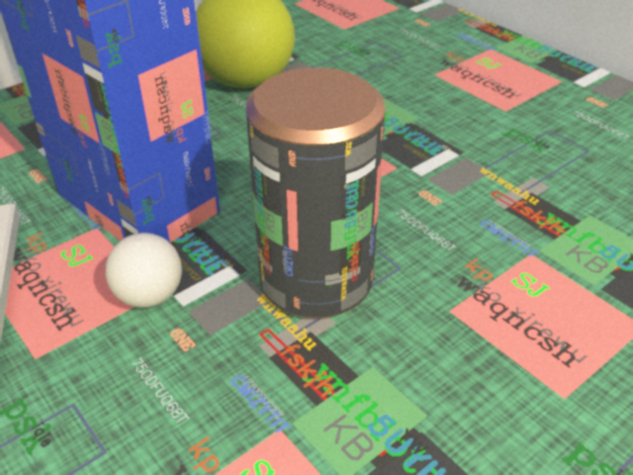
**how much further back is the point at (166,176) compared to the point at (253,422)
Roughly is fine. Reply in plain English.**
7 cm more distance.

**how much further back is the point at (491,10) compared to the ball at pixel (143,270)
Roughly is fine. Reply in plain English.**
42 cm more distance.

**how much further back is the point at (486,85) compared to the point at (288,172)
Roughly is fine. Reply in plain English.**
26 cm more distance.

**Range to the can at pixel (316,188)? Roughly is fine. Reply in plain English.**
Approximately 32 cm.

